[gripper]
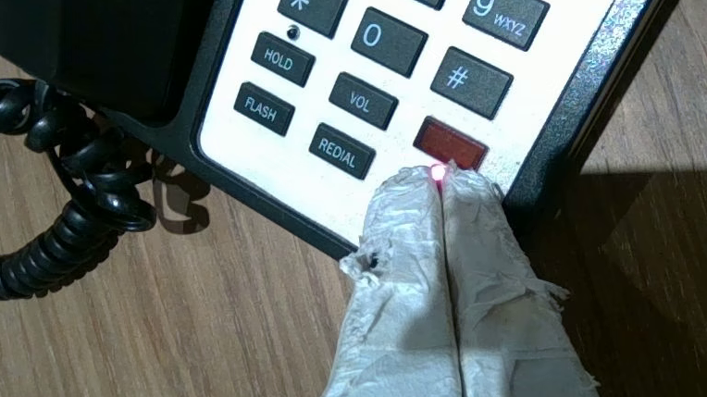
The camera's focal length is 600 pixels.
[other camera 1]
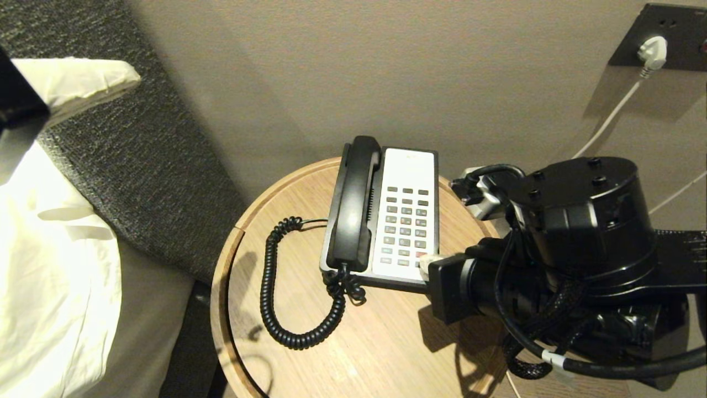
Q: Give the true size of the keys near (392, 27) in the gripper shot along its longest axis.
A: 0.015 metres
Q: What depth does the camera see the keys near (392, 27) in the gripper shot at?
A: 0.127 metres
